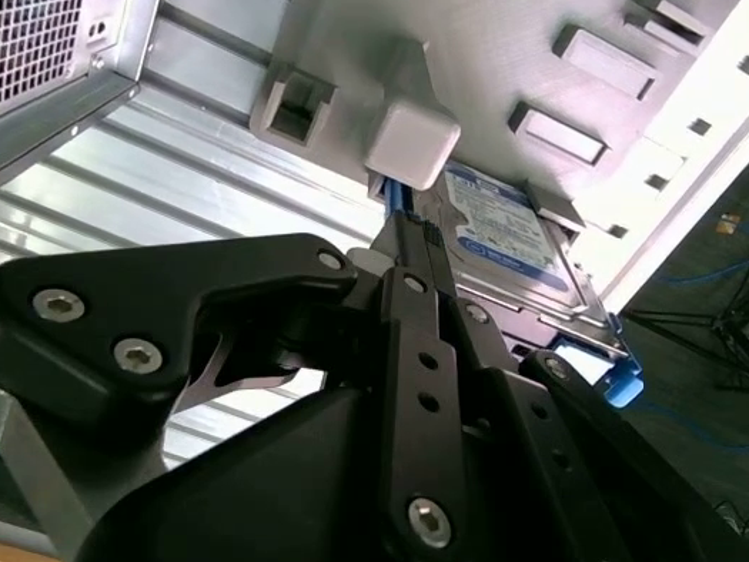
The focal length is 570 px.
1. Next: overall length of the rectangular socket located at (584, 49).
5.9 centimeters.
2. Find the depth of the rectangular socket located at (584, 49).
30.1 centimeters.
